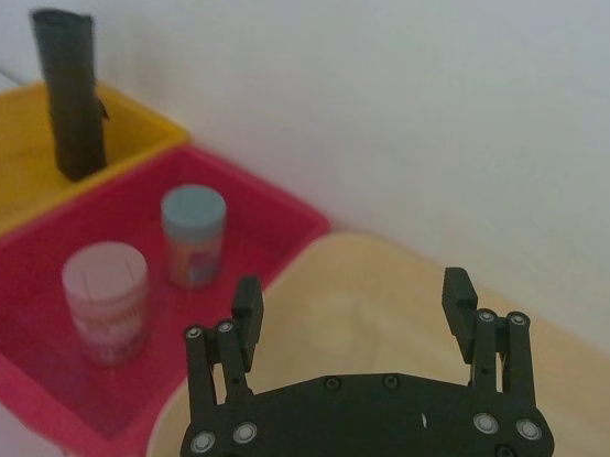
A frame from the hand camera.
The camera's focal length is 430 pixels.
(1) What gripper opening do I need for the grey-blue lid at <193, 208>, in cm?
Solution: The grey-blue lid at <193, 208>: about 4.7 centimeters.
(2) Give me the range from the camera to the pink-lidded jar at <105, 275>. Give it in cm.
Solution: Its depth is about 27.4 centimeters.
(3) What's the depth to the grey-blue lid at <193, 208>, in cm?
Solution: 33.9 centimeters, roughly.
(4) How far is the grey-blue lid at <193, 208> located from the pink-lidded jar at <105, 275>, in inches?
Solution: Roughly 3.3 inches.
